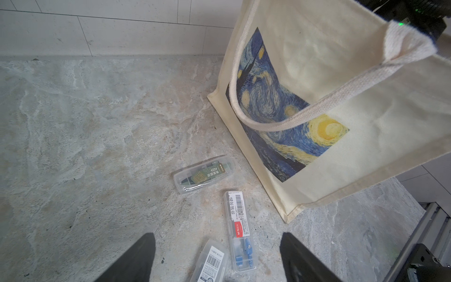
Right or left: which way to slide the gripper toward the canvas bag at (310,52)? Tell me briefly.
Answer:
Right.
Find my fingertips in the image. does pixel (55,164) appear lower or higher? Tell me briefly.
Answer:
Pixel (55,164) is higher in the image.
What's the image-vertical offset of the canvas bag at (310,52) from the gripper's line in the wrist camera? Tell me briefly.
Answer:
Should be 3.8 inches up.
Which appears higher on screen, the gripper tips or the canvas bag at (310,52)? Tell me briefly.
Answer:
In the picture, the canvas bag at (310,52) appears higher than the gripper tips.
